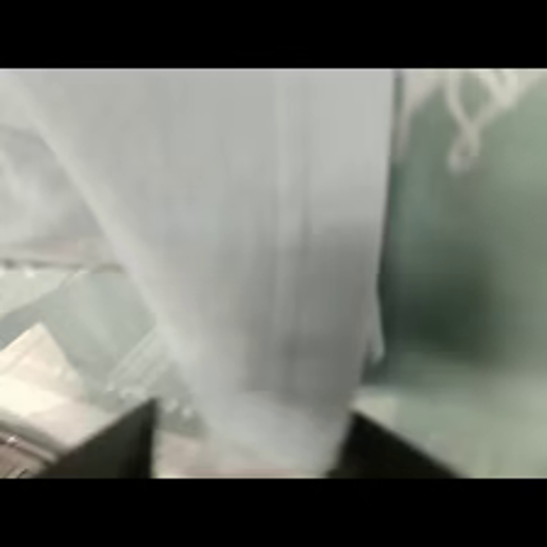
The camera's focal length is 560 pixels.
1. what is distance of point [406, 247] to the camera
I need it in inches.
About 5.5 inches.
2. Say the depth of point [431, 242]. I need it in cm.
About 13.5 centimeters.
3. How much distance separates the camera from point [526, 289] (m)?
About 0.130 meters.
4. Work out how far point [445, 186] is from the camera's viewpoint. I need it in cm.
About 12.4 centimeters.
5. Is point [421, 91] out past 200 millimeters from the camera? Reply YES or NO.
NO.
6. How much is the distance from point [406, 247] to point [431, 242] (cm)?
About 0.6 centimeters.
